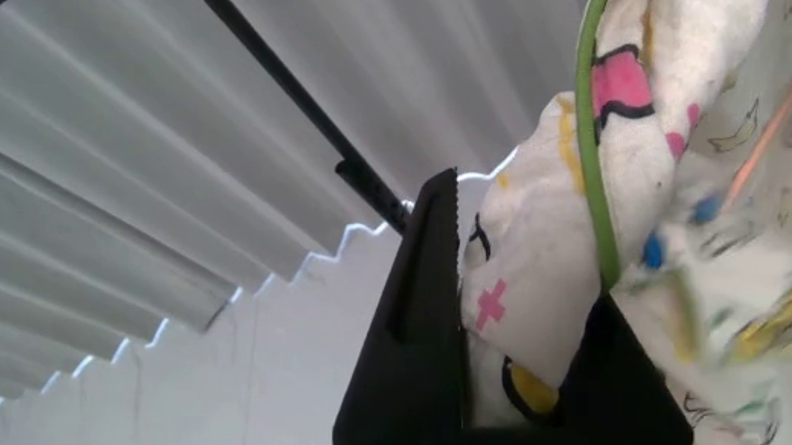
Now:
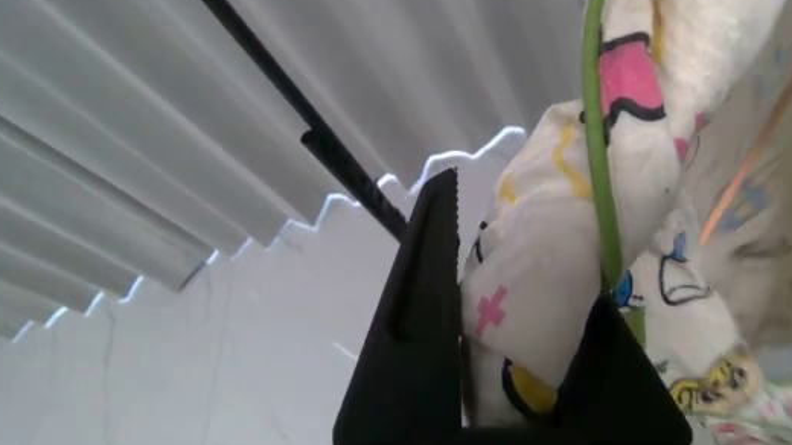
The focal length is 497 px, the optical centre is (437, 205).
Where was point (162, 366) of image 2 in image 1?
[191, 408]
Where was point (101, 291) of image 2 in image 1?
[126, 337]
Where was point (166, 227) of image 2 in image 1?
[190, 268]
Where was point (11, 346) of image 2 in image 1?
[39, 398]
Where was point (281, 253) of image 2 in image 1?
[304, 287]
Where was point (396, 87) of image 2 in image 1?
[409, 115]
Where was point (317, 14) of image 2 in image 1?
[330, 50]
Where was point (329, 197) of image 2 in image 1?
[348, 227]
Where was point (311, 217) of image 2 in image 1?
[332, 248]
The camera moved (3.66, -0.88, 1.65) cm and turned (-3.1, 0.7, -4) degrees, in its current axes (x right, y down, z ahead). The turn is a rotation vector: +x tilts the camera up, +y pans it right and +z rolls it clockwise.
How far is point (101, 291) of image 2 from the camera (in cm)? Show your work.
Same point in image 1: (126, 337)
Lens distortion: small
Without the rotation = (126, 337) rotated by (3.1, -0.7, 4) degrees = (114, 288)
Parallax in x = 114 − 101 = 13 px
Pixels from centre = 114 − 437 = -323 px
Depth = (focal length × move right − pixels from centre × move ahead) ÷ parallax = (497 × 3.66 − (-323) × 1.65) ÷ 13 = (1819.02 − (-532.95)) ÷ 13 = 2351.97 ÷ 13 = 180.9 cm
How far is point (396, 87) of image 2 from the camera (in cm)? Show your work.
Same point in image 1: (409, 115)
Lens distortion: small
Without the rotation = (409, 115) rotated by (3.1, -0.7, 4) degrees = (410, 85)
Parallax in x = 410 − 396 = 14 px
Pixels from centre = 410 − 437 = -27 px
Depth = (focal length × move right − pixels from centre × move ahead) ÷ parallax = (497 × 3.66 − (-27) × 1.65) ÷ 14 = (1819.02 − (-44.55)) ÷ 14 = 1863.57 ÷ 14 = 133.1 cm
